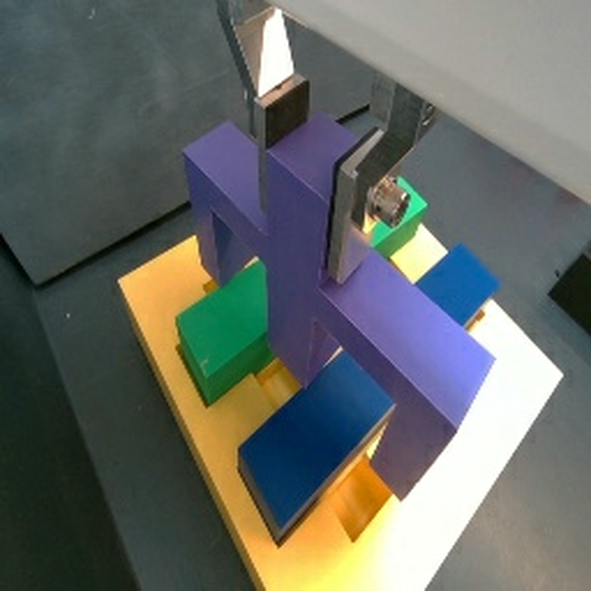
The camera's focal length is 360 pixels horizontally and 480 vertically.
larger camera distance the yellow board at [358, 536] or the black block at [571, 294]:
The black block.
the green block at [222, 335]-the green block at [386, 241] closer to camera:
The green block at [222, 335].
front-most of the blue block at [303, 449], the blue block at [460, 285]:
The blue block at [303, 449].
